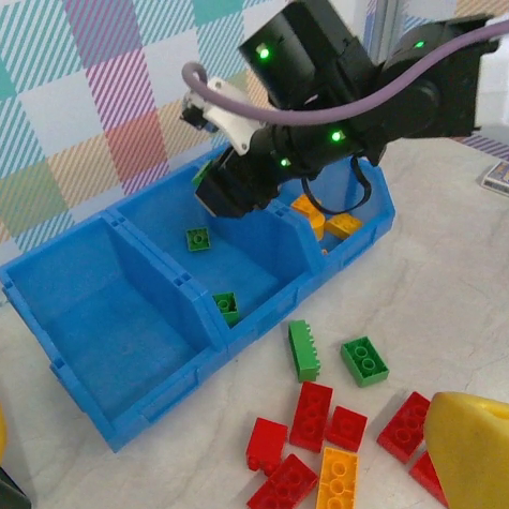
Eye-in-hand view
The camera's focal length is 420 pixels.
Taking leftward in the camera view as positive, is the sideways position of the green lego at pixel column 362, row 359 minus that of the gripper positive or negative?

Negative

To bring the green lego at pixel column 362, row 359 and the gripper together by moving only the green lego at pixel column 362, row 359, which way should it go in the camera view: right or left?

Left

